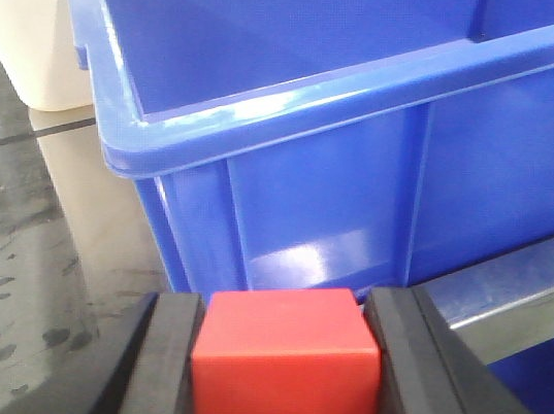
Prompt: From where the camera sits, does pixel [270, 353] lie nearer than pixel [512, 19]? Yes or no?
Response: yes

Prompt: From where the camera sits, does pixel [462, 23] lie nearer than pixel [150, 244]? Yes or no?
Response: no

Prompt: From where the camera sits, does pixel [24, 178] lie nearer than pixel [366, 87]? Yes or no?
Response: no

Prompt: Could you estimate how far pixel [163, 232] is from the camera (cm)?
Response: ~25.9 cm

